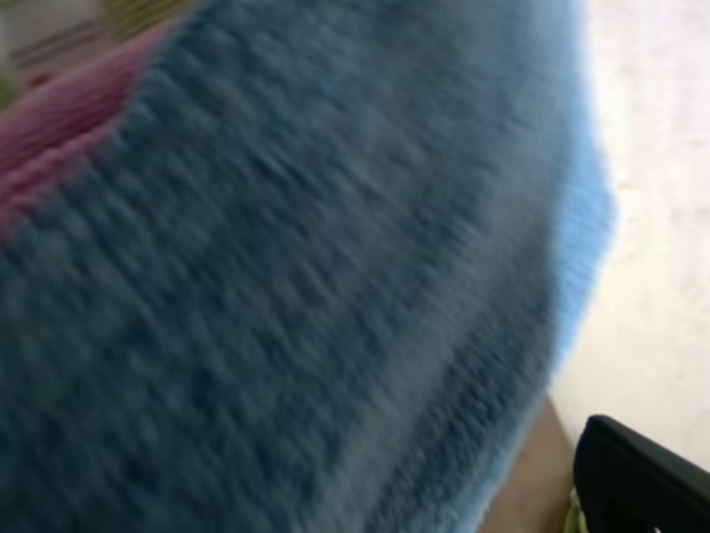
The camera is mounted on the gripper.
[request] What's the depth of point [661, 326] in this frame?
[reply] About 373 millimeters
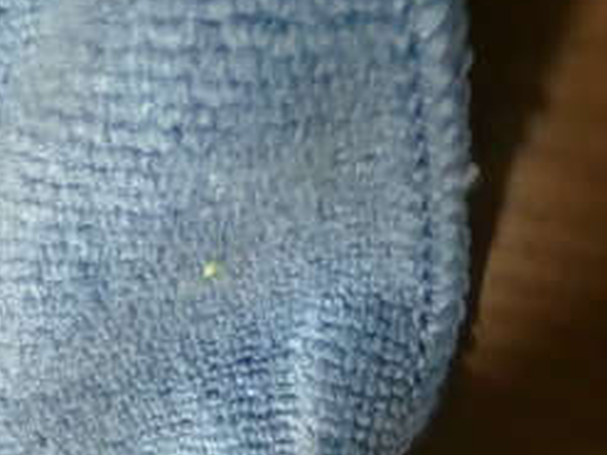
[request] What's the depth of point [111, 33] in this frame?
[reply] About 80 millimeters
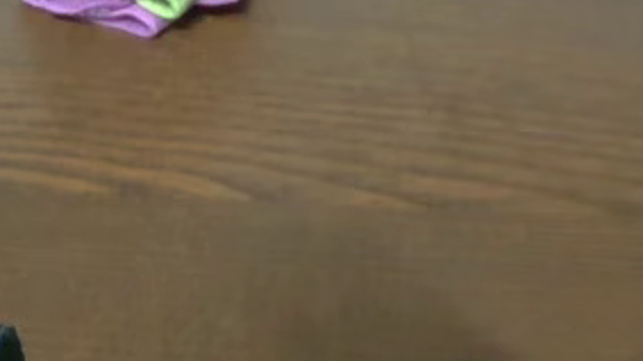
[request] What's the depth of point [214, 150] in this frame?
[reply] About 350 millimeters
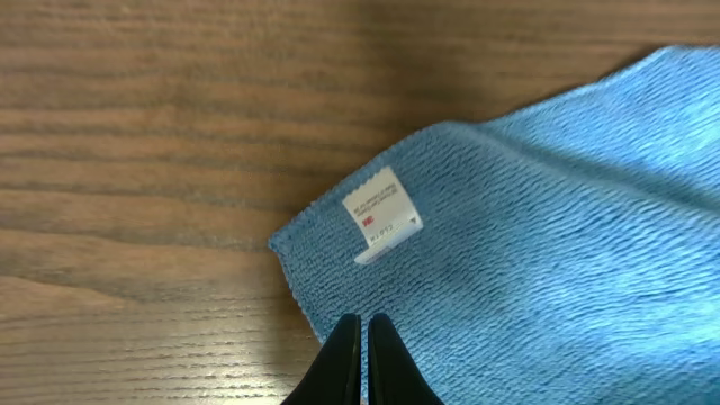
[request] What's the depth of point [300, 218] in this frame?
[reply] About 127 millimeters
